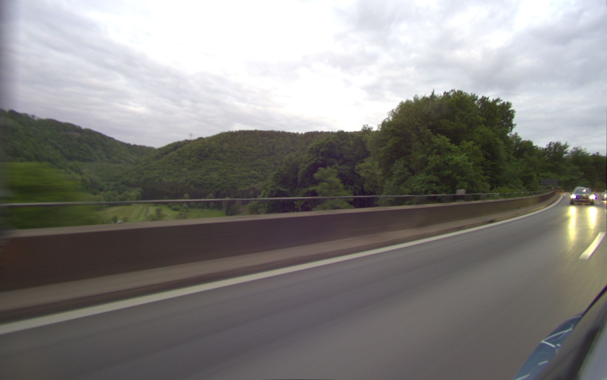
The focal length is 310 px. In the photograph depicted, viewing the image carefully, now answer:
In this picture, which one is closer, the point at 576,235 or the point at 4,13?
the point at 4,13

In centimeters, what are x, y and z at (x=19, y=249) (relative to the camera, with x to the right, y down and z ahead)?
(-375, 81, 420)

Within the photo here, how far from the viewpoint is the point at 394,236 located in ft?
29.5

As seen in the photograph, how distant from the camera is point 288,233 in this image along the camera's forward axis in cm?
715

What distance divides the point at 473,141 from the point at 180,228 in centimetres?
5882

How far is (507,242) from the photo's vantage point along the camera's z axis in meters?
9.21

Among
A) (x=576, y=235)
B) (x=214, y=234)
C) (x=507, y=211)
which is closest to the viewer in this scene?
(x=214, y=234)

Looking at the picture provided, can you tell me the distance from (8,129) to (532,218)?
19962mm

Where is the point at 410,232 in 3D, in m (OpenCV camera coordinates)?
(3.51, 1.40, 9.90)

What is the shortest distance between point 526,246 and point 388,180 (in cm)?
5181

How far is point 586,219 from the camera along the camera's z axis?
51.7ft

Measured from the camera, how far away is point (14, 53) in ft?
4.38

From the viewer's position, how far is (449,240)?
945cm

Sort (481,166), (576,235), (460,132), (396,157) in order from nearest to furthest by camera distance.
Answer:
(576,235) → (481,166) → (460,132) → (396,157)

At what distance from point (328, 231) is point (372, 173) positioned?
199 ft

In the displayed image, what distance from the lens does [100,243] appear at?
4.76 meters

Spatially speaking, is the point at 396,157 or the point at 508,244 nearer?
the point at 508,244

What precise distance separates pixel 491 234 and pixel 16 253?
12.1 meters

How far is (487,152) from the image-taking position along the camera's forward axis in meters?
63.9

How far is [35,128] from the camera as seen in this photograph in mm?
1383

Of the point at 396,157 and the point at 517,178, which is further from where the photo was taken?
the point at 396,157

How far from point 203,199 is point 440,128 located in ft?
218

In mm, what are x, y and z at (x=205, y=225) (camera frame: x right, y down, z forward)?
(-1758, 707, 5868)
